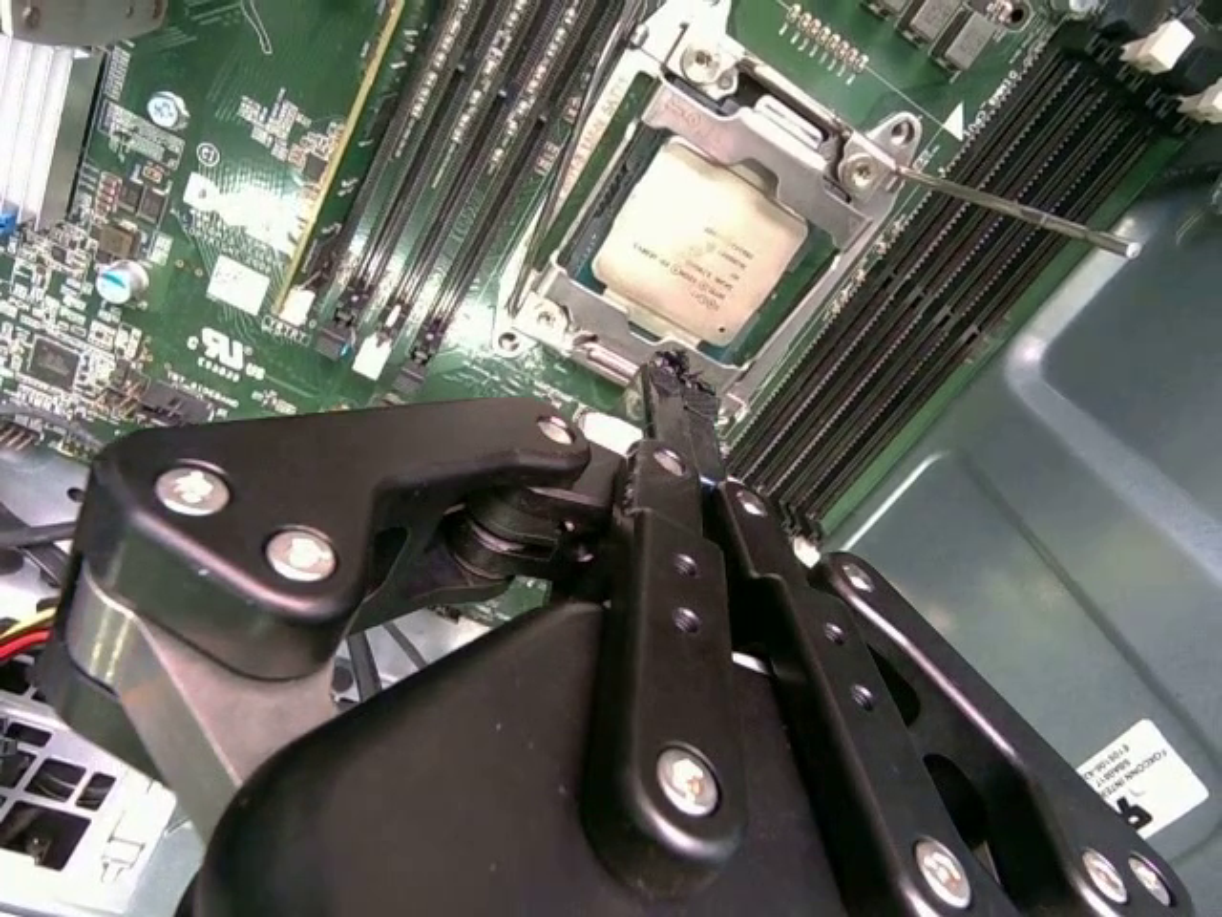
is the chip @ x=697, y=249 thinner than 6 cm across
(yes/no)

yes

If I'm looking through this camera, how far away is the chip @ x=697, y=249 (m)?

0.184 m

